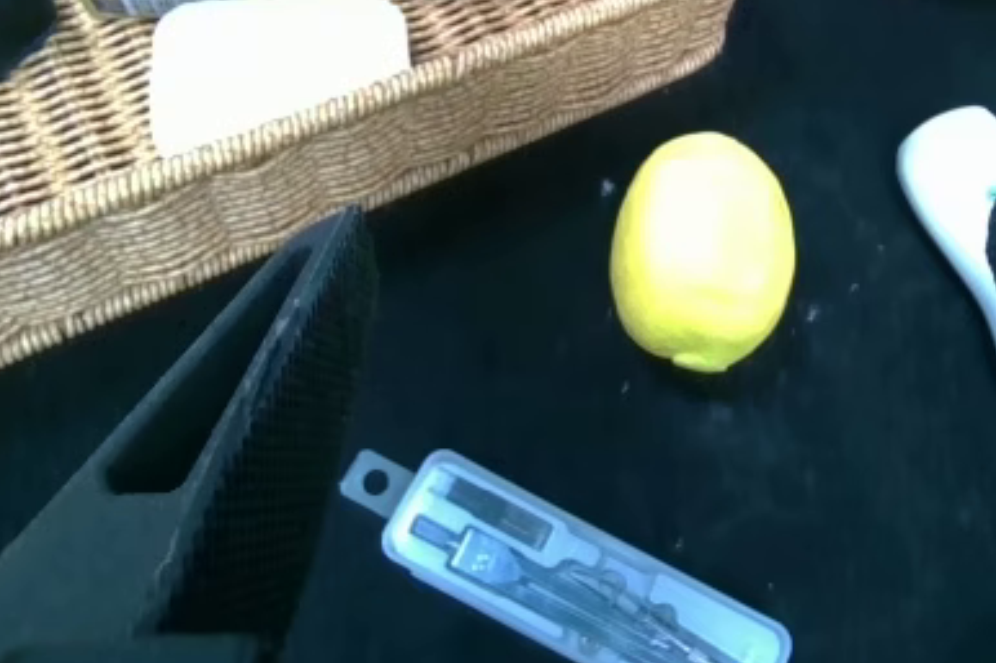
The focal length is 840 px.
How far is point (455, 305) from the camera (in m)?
0.293
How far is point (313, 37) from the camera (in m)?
0.288
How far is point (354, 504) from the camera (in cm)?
25.9
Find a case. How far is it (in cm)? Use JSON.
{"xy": [566, 579], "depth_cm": 25.0}
